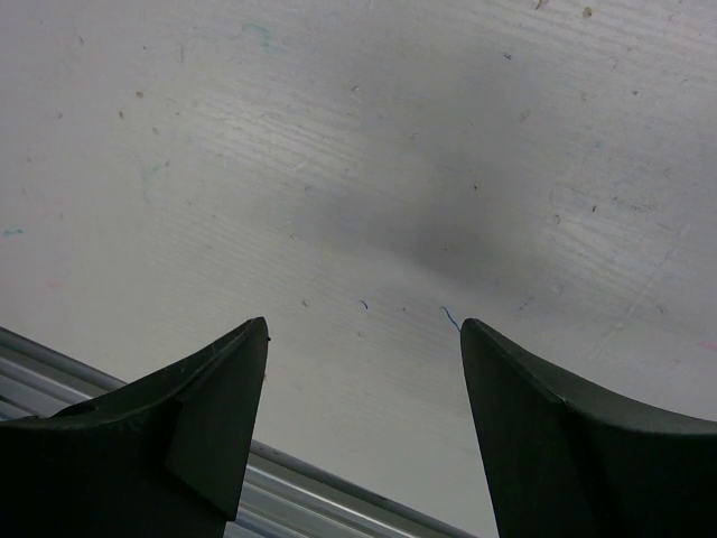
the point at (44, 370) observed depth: 0.303 meters.
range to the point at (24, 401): 0.326 meters.
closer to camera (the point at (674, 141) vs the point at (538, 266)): The point at (674, 141).
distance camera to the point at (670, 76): 0.146 meters.
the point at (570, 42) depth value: 0.149 meters.
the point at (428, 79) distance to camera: 0.165 meters.
